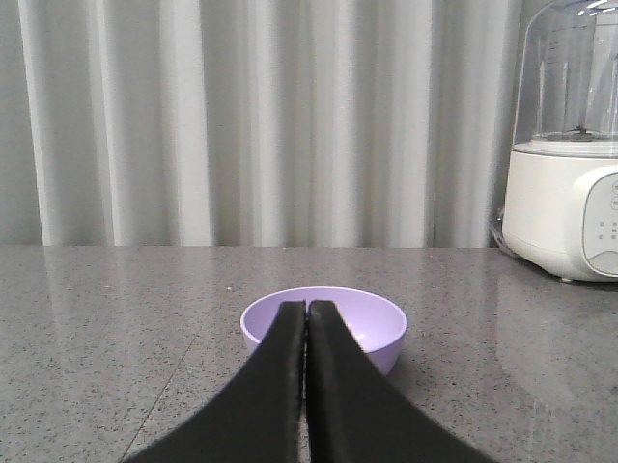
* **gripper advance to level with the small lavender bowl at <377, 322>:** 25.8cm
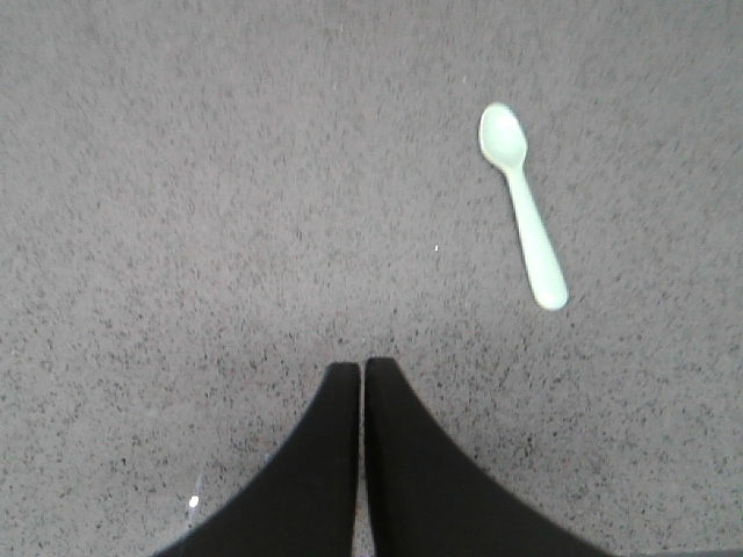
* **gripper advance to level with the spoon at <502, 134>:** 31.6cm
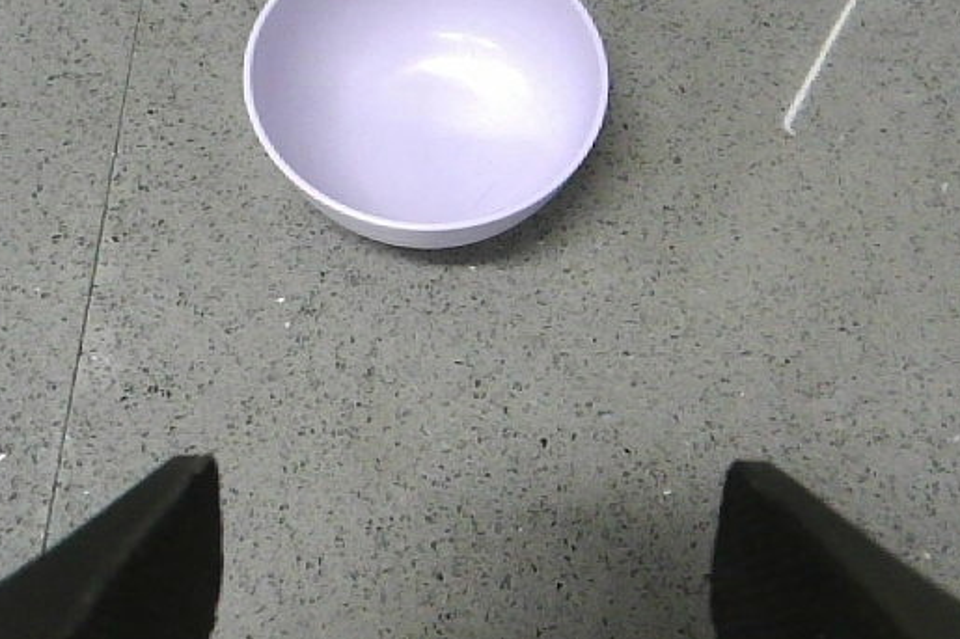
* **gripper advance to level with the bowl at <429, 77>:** 29.6cm
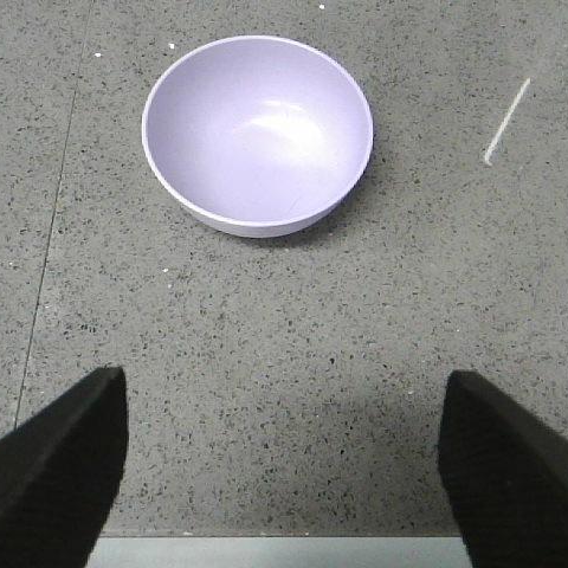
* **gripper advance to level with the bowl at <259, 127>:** 29.7cm
